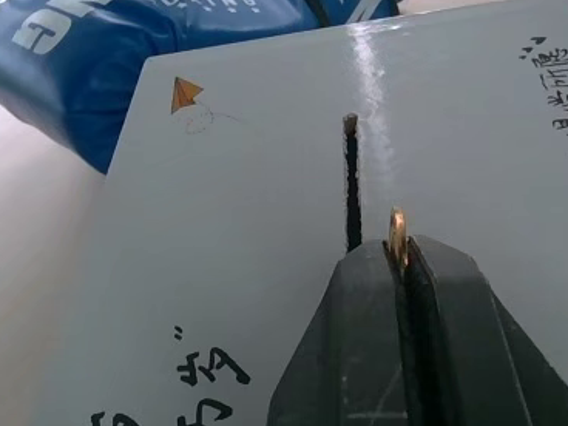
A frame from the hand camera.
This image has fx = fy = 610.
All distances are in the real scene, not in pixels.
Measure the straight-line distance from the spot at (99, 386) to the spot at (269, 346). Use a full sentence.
The direct distance between the spot at (99, 386) and the spot at (269, 346) works out to 3 cm.
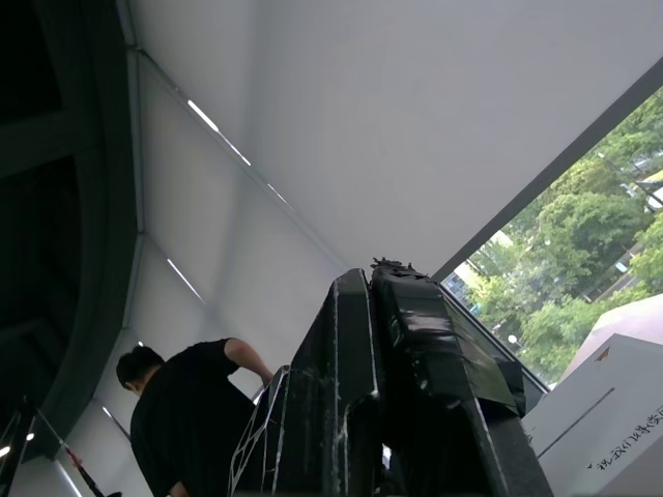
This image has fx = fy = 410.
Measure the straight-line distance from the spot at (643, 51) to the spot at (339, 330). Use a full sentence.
The direct distance between the spot at (643, 51) and the spot at (339, 330) works out to 72 cm.
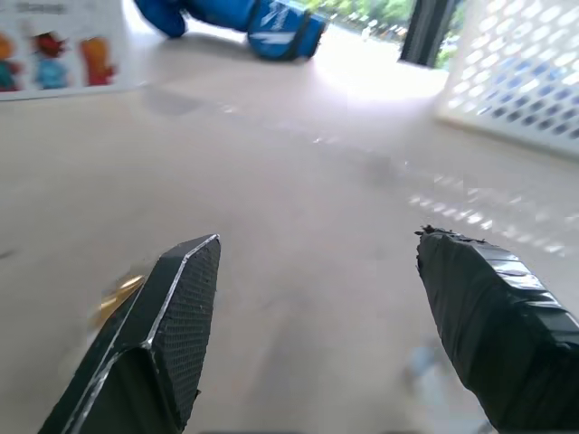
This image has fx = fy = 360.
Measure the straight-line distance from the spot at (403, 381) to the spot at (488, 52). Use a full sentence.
The direct distance between the spot at (403, 381) and the spot at (488, 52) works out to 31 cm.
